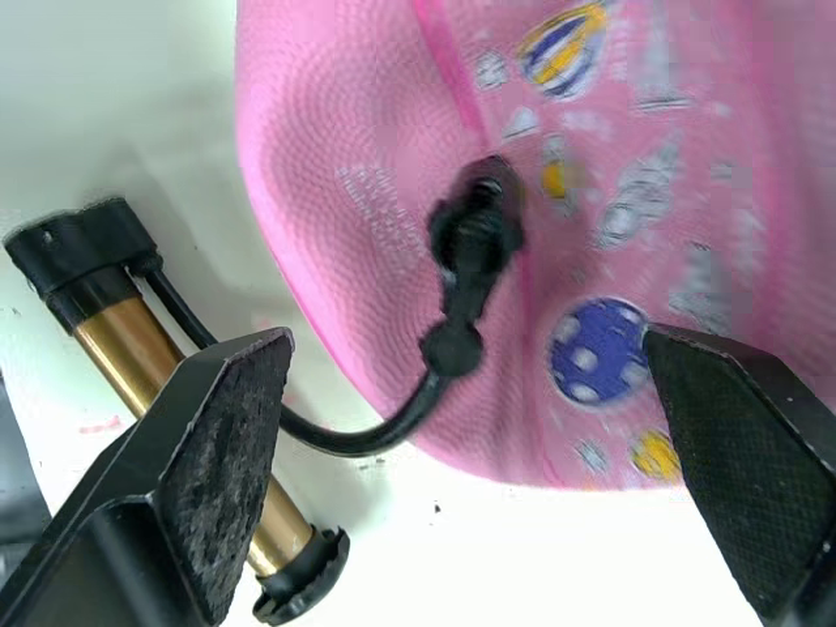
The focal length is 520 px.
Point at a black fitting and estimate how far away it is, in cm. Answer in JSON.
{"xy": [477, 225], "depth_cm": 9.1}
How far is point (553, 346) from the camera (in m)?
0.12
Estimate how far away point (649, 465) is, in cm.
10.2
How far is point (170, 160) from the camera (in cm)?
21.6
